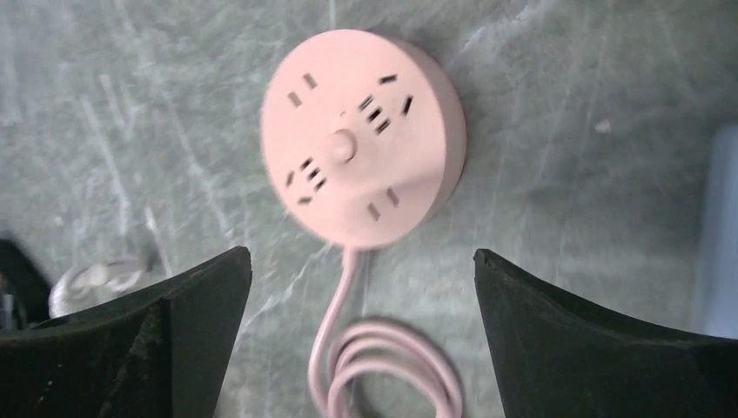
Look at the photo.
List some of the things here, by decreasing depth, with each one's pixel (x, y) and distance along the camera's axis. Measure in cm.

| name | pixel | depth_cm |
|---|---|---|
| black plastic object | [30, 292] | 45.3 |
| clear plastic object | [79, 289] | 30.6 |
| pink round power strip | [364, 138] | 16.9 |

